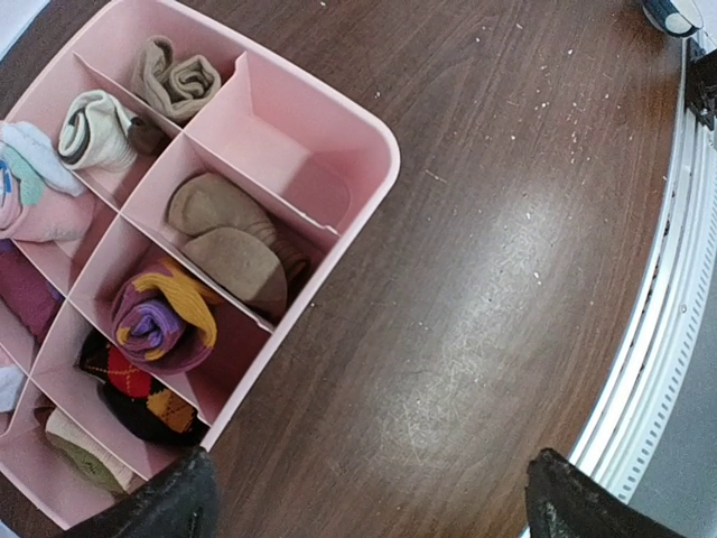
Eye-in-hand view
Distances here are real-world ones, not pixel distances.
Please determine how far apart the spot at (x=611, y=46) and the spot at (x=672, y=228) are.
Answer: about 24 centimetres
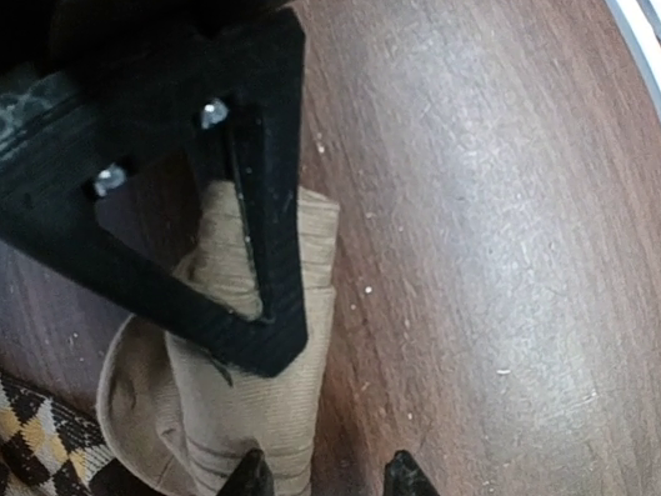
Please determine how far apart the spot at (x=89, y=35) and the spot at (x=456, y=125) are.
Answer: about 10 centimetres
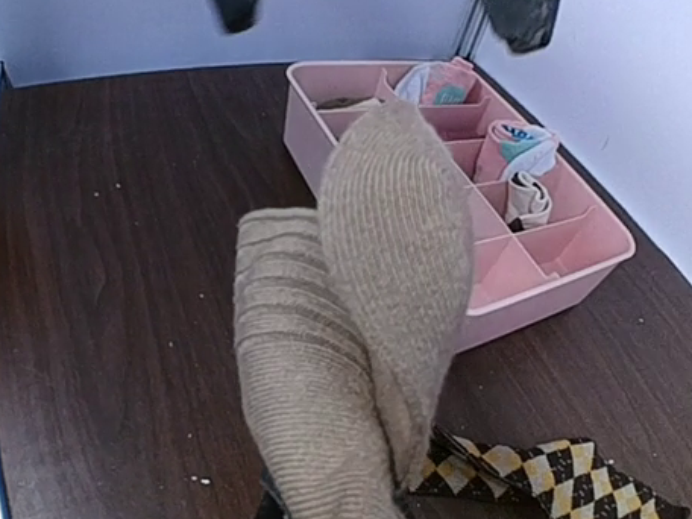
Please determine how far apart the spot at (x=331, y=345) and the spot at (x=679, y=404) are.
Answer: about 48 centimetres
